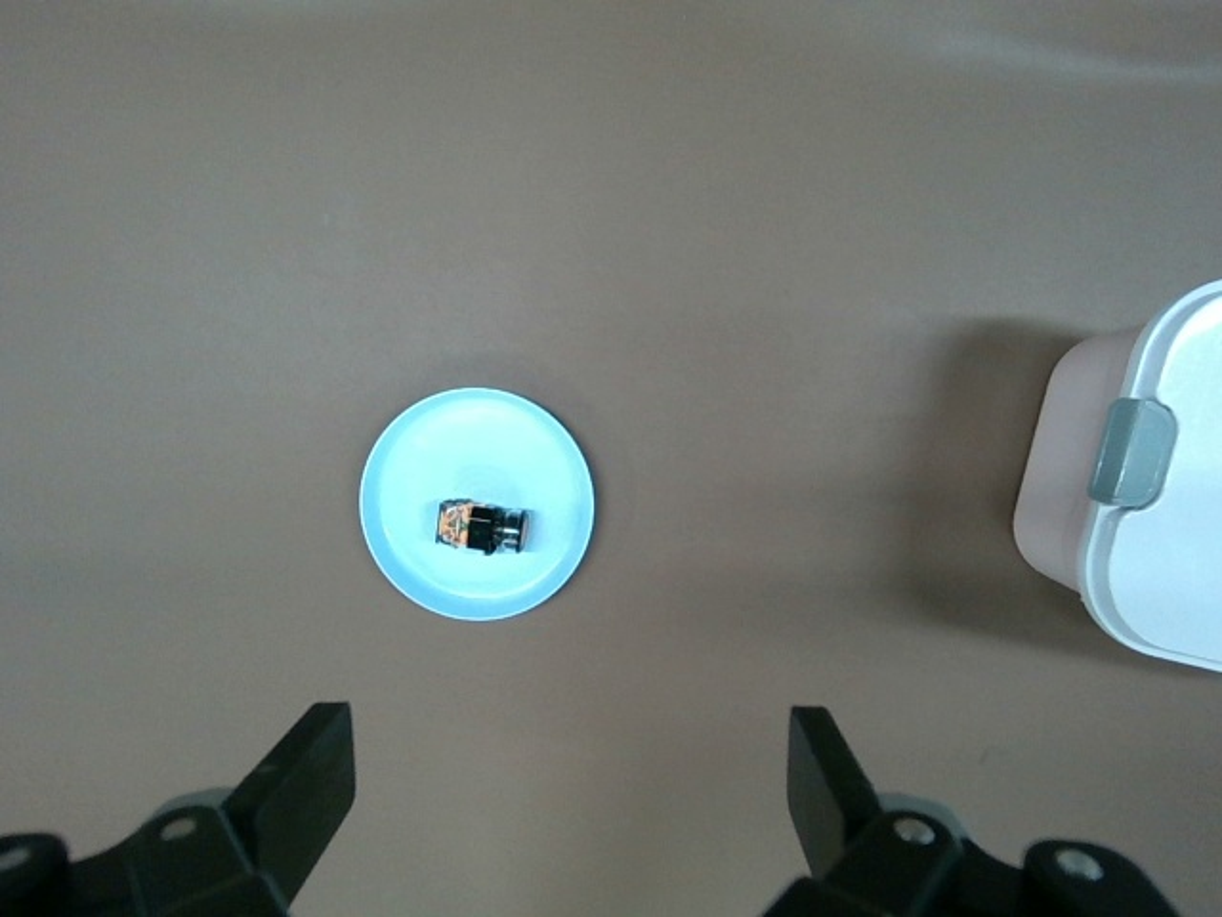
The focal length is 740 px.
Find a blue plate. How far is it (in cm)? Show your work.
Position in the image: (482, 444)
Edge pixels: (359, 504), (592, 504)
Size in the image = 592 − 359 = 233 px
Physical size ≈ 18.7 cm
Depth = focal length × physical size ÷ size in the image = 740 × 18.7 ÷ 233 = 59.4 cm
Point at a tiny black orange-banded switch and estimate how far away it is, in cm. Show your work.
Position in the image: (482, 526)
Edge pixels: (438, 519), (526, 537)
Size in the image = √((526 − 438)² + (537 − 519)²) = 90 px
Physical size ≈ 7.0 cm
Depth = focal length × physical size ÷ size in the image = 740 × 7.0 ÷ 90 = 57.6 cm
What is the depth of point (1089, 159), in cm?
57.4
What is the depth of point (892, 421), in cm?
59.5
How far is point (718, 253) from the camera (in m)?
0.583
